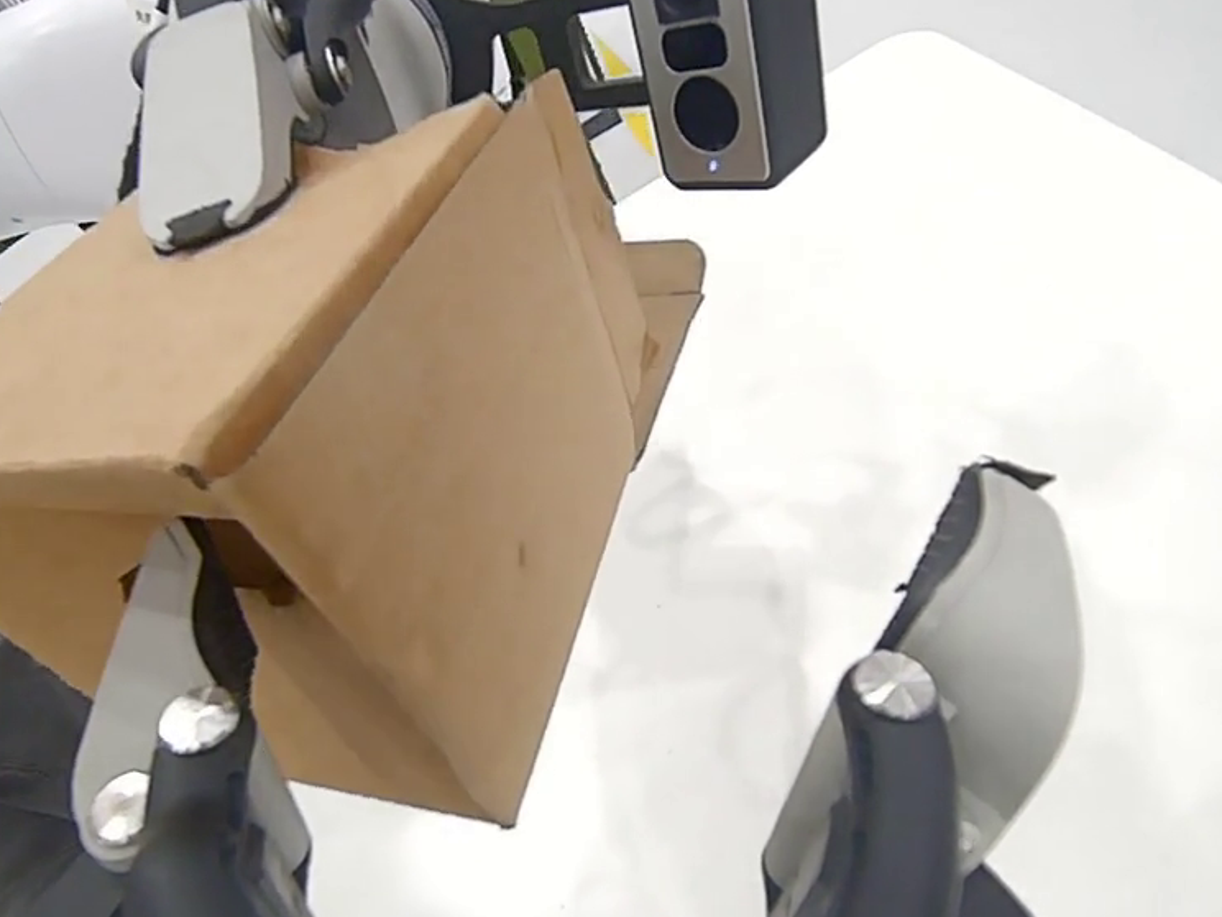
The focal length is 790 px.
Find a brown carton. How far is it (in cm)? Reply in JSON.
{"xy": [404, 388], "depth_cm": 11.1}
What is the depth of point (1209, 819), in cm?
22.6
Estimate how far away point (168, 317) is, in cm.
10.4
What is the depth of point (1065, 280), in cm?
34.7
